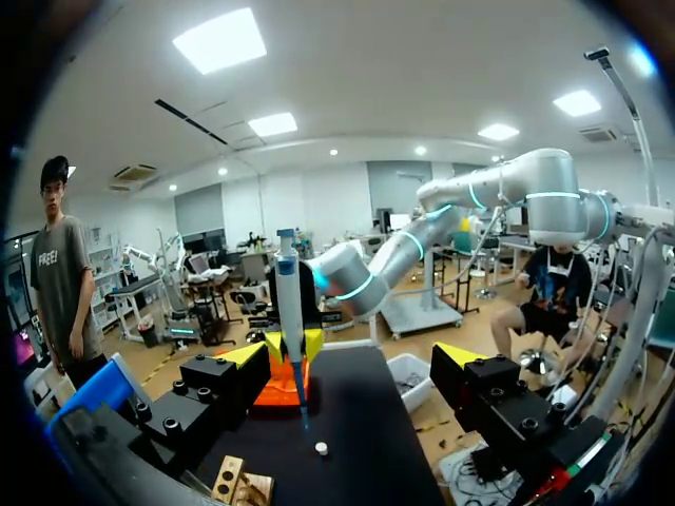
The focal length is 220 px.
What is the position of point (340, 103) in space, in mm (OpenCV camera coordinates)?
(-96, -1956, 2237)

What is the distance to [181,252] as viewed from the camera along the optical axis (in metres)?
2.632

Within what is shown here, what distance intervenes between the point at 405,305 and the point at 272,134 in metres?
3.117

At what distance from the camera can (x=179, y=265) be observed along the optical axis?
247.1cm

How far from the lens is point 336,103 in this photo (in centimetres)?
223.2

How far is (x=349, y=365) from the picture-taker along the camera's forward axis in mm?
640

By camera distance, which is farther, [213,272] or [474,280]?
[474,280]

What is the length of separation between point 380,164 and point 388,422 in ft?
18.027

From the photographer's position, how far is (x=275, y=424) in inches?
16.05

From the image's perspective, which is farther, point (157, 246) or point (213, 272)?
point (157, 246)

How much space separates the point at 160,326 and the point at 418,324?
3.294 metres

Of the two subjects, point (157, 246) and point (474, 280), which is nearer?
point (474, 280)

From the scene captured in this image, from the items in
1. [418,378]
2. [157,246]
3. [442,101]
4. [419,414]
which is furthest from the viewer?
[157,246]

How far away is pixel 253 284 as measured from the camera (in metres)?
3.738

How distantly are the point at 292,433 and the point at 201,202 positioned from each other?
6.245m

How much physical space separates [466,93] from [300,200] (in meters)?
4.077

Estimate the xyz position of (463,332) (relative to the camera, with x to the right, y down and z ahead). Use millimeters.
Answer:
(1175, 706, 1991)

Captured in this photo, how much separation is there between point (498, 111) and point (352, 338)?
3528 mm

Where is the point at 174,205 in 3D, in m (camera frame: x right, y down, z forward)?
(-4.994, -1.683, 4.863)

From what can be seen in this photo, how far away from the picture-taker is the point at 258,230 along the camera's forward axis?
5182 millimetres

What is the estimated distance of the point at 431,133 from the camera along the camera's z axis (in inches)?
130.22

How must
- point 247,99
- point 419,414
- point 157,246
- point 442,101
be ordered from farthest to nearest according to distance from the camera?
point 157,246, point 442,101, point 247,99, point 419,414

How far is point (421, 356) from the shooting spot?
1746 mm
